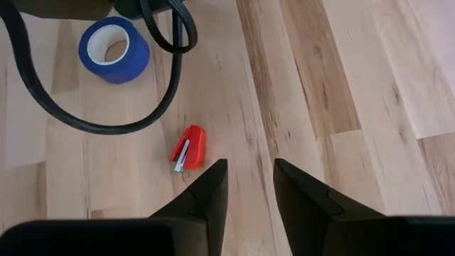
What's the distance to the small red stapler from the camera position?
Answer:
About 0.206 m.
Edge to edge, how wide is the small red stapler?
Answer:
About 0.027 m.
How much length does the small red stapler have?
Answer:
About 0.039 m.
